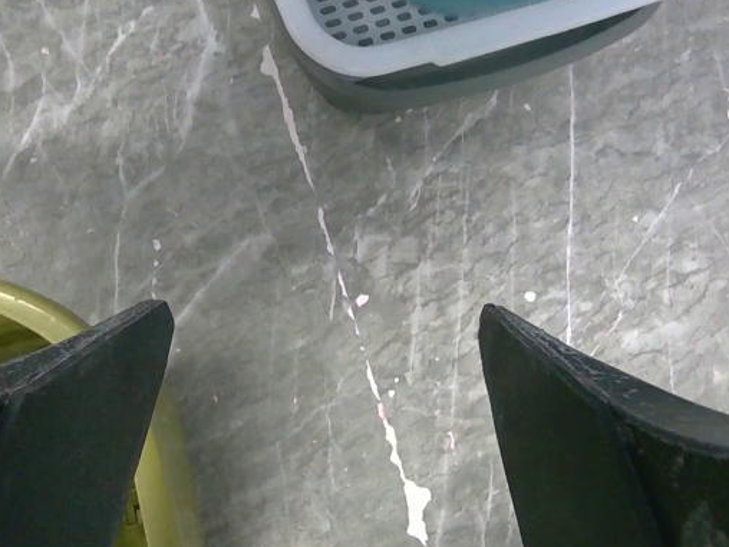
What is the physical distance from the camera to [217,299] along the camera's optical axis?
0.34m

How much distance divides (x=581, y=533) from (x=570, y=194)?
0.33 metres

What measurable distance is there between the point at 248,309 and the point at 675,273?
0.956 ft

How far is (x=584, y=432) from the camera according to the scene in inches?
3.40

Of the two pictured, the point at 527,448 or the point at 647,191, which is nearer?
the point at 527,448

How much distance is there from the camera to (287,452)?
13.19 inches

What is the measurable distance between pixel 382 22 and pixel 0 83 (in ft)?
0.76

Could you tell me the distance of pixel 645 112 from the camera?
15.92 inches

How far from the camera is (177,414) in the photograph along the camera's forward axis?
31.8cm

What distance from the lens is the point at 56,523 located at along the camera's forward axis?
3.63 inches

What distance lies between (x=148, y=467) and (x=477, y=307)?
9.44 inches

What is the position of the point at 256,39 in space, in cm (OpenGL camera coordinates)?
(-7.1, 15.3, -35.7)

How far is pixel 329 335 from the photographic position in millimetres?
347

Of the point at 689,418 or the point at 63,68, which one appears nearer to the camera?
the point at 689,418

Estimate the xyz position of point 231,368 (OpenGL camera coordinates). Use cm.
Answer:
(-7.9, -5.6, -33.4)

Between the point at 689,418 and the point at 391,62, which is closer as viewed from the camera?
the point at 689,418

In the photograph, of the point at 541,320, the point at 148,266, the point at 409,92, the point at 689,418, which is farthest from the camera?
the point at 541,320

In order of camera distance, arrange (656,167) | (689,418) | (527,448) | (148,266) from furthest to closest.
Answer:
(656,167) > (148,266) > (527,448) > (689,418)

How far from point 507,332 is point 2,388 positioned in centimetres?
9.6

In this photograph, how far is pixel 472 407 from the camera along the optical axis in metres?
0.36

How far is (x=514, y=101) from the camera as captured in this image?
38.6cm

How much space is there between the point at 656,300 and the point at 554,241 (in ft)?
0.27

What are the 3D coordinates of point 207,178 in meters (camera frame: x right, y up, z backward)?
(-0.097, 0.059, -0.342)
